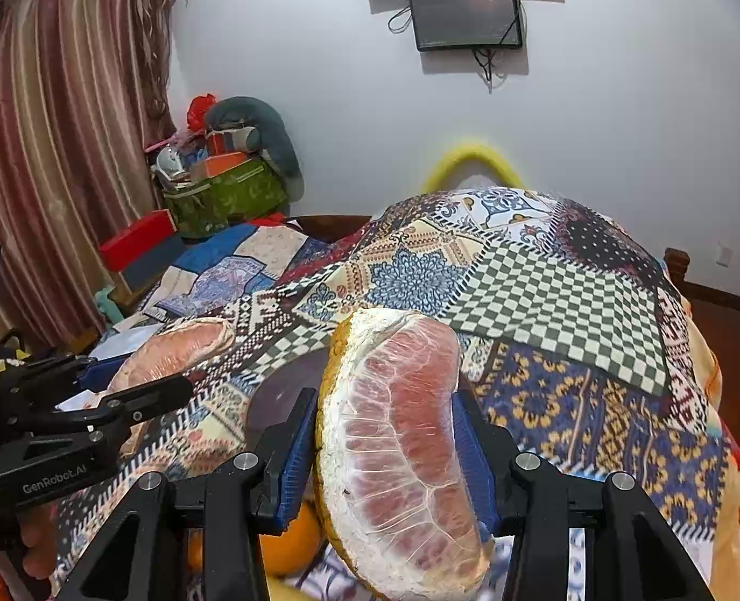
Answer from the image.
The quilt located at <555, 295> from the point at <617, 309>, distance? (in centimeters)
8.2 cm
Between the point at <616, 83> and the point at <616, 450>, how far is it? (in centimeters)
126.7 cm
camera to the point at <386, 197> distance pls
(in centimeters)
150.8 cm
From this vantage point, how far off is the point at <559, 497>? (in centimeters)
5.6 cm
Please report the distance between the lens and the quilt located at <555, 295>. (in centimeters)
36.2 cm
